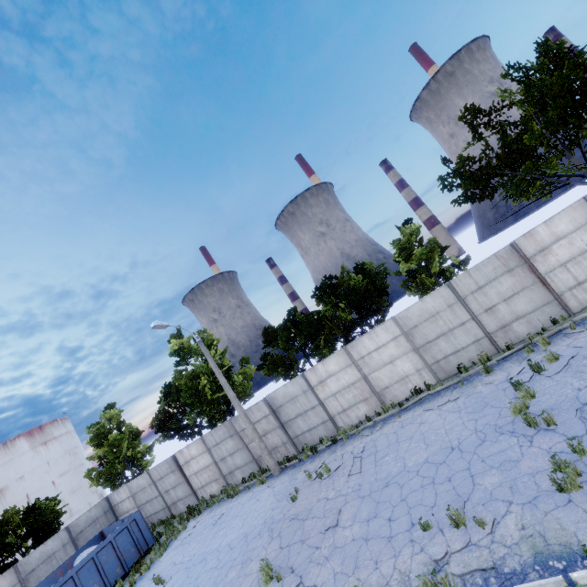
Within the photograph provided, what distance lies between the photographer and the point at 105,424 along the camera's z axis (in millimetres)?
25047

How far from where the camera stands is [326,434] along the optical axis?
16.0 meters

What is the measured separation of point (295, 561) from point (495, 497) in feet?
19.4

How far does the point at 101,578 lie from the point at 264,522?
10.5 m

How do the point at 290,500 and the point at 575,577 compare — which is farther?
the point at 290,500

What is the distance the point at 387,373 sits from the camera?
1466cm

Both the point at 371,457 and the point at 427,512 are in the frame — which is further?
the point at 371,457

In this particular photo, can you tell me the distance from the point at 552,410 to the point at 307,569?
7.86m

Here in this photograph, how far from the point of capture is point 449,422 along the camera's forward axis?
405 inches

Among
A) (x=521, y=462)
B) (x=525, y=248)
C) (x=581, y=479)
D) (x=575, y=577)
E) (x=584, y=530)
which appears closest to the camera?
(x=575, y=577)

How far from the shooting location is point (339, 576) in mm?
7133

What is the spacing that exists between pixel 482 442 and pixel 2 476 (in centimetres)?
6141

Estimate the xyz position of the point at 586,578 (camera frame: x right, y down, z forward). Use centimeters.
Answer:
(424, 412, 425)

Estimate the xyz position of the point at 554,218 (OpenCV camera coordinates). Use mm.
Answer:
(10537, -3018, 11852)

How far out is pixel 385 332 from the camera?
1455cm

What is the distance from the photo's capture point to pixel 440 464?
858 centimetres

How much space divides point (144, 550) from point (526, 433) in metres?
20.7

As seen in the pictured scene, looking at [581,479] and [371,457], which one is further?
[371,457]

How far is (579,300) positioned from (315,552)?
13382mm

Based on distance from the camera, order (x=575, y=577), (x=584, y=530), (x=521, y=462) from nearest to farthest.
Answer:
(x=575, y=577), (x=584, y=530), (x=521, y=462)

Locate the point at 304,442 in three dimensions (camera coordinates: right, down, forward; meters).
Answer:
(0.60, 8.42, 16.58)

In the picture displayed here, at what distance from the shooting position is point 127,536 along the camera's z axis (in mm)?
16750

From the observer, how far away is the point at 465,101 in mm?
76688
